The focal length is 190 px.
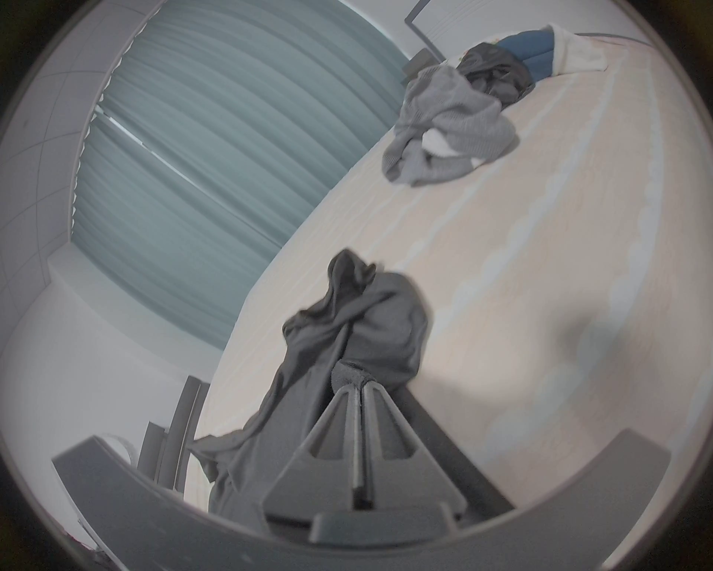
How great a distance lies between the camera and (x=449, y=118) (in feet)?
0.533

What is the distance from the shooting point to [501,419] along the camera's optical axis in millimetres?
64

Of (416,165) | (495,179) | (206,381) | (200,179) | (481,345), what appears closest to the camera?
(481,345)

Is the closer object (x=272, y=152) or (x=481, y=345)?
(x=481, y=345)

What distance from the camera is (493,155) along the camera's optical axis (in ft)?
0.489

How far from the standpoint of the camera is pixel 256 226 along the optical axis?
4.382 feet

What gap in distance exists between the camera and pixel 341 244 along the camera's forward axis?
0.335m

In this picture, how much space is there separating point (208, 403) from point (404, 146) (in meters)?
0.962

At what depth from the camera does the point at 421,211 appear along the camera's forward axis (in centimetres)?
20.4

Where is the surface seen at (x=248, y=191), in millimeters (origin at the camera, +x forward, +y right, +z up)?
(1181, -771, 677)

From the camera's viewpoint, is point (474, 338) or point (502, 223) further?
point (502, 223)

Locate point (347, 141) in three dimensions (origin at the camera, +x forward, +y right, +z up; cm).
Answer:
(110.2, -5.7, 97.4)

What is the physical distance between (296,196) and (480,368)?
1.450 metres

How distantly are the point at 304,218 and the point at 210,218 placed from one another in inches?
29.97

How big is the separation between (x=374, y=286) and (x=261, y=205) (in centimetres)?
142.8

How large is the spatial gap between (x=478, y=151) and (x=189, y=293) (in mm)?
2255

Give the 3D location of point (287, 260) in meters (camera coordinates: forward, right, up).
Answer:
(0.685, -0.253, 0.097)

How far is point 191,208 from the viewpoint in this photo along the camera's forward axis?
1.138 m

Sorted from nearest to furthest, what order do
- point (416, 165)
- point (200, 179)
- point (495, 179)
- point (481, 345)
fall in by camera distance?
1. point (481, 345)
2. point (495, 179)
3. point (416, 165)
4. point (200, 179)

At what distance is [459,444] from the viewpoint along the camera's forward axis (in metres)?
0.070

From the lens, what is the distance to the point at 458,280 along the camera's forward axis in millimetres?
124

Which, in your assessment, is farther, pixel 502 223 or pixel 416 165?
pixel 416 165

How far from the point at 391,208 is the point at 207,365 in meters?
2.537
